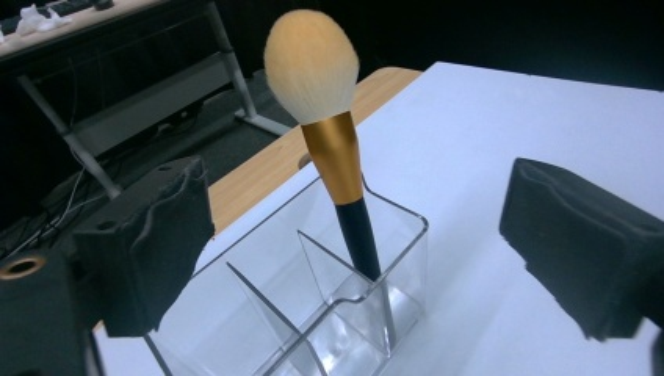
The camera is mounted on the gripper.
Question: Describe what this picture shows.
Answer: A makeup brush stands upright in a clear divided organizer on a white surface, between two dark gripper fingers.

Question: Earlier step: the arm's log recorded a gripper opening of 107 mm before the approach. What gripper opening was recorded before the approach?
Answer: The recorded gripper opening was 107 mm.

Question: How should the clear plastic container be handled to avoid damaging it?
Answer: Gently, without squeezing its thin walls.

Question: Give me the depth of the organizer located at [392, 298]. Give it in centimeters. A rough figure will do. Don't use digits.
Answer: Seventeen centimetres

Question: How much distance separates the camera from the brush located at [332, 148] in centimeters? A rough figure will do. Don't use digits.
Answer: Seventeen centimetres

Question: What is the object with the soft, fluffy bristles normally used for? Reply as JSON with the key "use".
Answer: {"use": "applying makeup powder to the face"}

